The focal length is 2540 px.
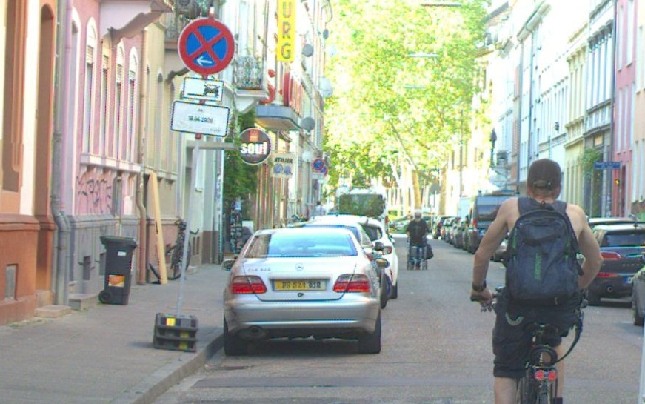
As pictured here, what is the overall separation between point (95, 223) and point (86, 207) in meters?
1.67

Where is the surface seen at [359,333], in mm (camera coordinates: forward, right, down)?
(27771, 405, 1431)

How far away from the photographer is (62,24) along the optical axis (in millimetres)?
30144

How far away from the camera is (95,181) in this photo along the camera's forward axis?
34.0 m

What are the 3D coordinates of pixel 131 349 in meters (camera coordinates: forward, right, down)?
(24.51, -1.84, 1.41)

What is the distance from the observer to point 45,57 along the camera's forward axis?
1152 inches

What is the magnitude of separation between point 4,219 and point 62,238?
515 centimetres

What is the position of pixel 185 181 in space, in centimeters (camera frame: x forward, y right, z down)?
(4796, -259, -39)

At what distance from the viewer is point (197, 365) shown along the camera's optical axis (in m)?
23.3

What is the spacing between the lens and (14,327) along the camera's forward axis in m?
26.6

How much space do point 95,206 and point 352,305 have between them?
315 inches

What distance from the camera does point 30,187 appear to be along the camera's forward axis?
28711 mm

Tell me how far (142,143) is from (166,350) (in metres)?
15.5

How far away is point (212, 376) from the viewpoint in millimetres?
24039

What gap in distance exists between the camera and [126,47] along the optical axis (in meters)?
37.1

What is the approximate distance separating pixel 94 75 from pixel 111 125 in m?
2.09

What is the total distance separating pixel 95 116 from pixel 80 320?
543 centimetres

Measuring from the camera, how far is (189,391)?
21624 mm
